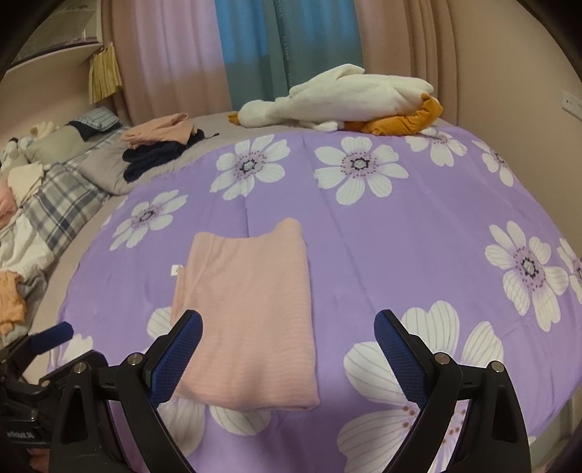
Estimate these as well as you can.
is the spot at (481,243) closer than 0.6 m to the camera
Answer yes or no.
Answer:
Yes.
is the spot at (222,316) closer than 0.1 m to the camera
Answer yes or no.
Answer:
No.
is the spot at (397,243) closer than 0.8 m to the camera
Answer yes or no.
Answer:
Yes.
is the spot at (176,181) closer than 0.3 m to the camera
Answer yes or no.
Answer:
No.
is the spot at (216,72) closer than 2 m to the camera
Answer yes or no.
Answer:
Yes.
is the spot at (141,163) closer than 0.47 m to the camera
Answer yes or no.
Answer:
No.
